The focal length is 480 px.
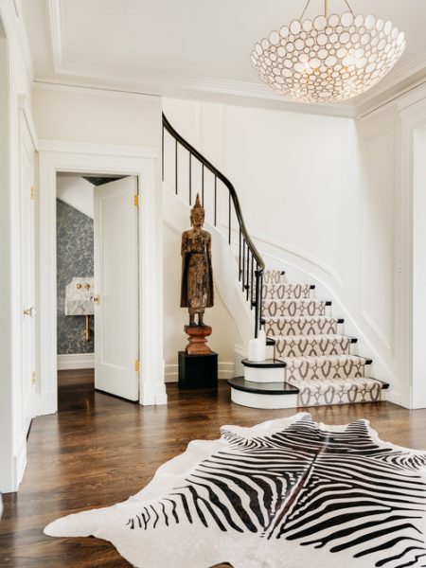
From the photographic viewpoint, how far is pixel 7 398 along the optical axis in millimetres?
2594

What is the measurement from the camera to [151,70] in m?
4.18

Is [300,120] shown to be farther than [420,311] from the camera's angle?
Yes

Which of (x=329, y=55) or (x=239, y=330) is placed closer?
(x=329, y=55)

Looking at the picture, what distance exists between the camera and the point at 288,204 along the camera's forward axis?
21.8 ft

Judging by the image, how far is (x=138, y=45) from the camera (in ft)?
12.4

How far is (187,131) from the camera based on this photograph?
6320mm

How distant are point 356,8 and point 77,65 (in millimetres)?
2240

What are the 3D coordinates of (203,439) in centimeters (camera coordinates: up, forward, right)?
(-110, 340, -7)

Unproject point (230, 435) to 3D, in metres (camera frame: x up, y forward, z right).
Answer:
(-1.09, 3.46, 0.13)

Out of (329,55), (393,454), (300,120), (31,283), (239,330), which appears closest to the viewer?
(329,55)

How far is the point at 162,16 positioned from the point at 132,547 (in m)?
3.22

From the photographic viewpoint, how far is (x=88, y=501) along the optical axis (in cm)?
245

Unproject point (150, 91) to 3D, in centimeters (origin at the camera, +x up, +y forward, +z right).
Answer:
(177, 444, -58)

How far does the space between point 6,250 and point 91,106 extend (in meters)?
2.23

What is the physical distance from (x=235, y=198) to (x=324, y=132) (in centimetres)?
190

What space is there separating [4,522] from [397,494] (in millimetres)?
1944

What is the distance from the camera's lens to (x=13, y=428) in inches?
103

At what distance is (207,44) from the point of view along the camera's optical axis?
3717mm

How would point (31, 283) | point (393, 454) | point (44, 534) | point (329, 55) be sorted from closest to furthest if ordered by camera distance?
point (44, 534)
point (329, 55)
point (393, 454)
point (31, 283)

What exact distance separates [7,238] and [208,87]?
2580 mm

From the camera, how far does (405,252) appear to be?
442 centimetres
